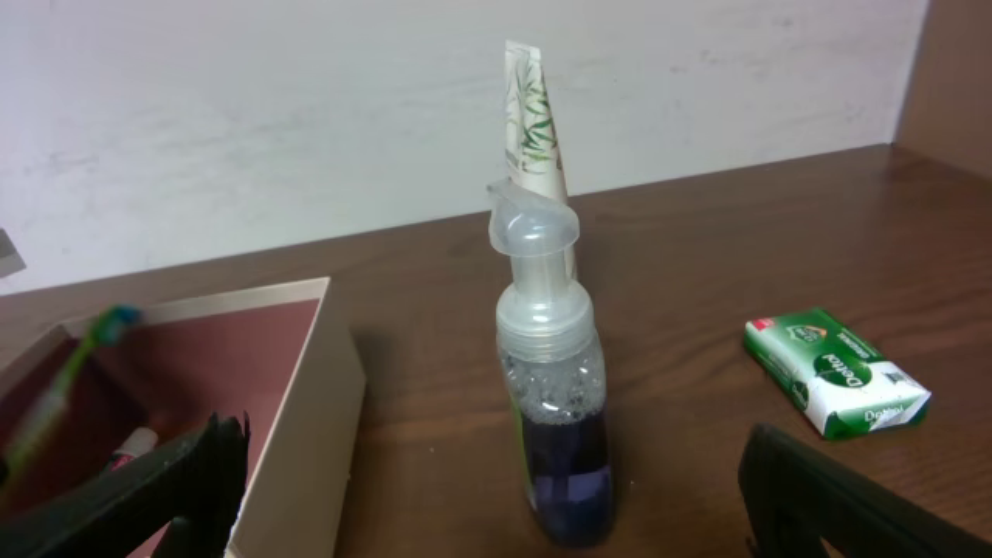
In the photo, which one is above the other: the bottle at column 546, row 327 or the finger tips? In the photo, the bottle at column 546, row 327 is above the finger tips.
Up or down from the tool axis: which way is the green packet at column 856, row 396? It's down.
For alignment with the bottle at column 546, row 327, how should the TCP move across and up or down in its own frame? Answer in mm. Move 20 mm right and 27 mm down.
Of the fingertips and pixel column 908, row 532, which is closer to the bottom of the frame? Pixel column 908, row 532 is nearer the bottom of the frame than the fingertips.
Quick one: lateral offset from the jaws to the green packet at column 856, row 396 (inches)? Estimate: 7.8 in right.
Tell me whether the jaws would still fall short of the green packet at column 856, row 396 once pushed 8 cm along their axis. Yes
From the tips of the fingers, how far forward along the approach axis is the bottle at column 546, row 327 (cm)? About 9.5 cm along the axis.
